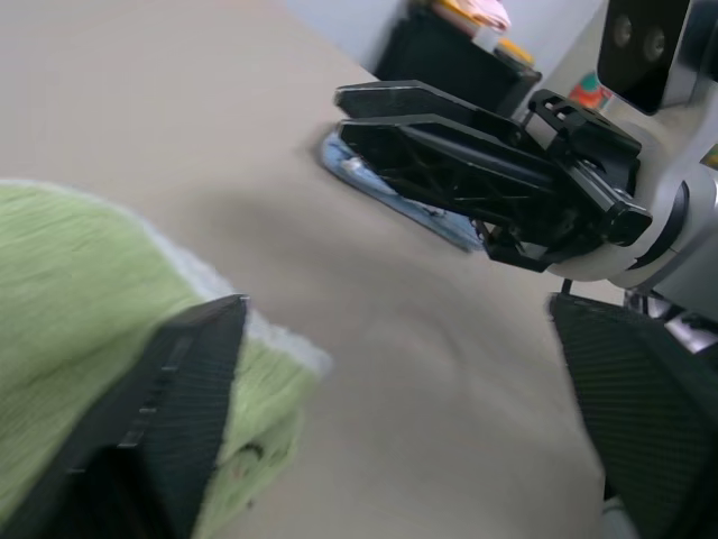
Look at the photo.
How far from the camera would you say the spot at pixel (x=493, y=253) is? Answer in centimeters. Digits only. 17.5
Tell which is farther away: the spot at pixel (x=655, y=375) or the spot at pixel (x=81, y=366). spot at pixel (x=81, y=366)
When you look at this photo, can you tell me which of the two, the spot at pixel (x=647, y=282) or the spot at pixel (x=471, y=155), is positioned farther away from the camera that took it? spot at pixel (x=647, y=282)
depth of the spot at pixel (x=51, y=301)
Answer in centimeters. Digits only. 10.1
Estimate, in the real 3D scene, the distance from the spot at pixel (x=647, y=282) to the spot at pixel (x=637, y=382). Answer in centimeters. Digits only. 13.7
